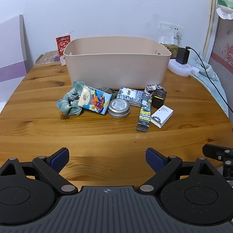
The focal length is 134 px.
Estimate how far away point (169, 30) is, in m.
0.53
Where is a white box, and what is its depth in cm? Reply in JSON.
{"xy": [161, 116], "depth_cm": 28.6}
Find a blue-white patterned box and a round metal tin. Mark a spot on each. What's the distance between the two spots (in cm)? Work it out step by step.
Blue-white patterned box: pixel (130, 95), depth ≈ 32.5 cm
Round metal tin: pixel (118, 108), depth ≈ 29.6 cm
Difference across the image ≈ 4.5 cm
Depth difference = 32.5 − 29.6 = 2.9 cm
Distance = √(difference across the image² + depth difference²) = √(4.5² + 2.9²) = 5.4 cm
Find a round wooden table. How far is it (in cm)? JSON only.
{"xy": [100, 136], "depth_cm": 26.9}
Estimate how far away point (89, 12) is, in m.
0.54
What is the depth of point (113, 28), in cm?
61.7
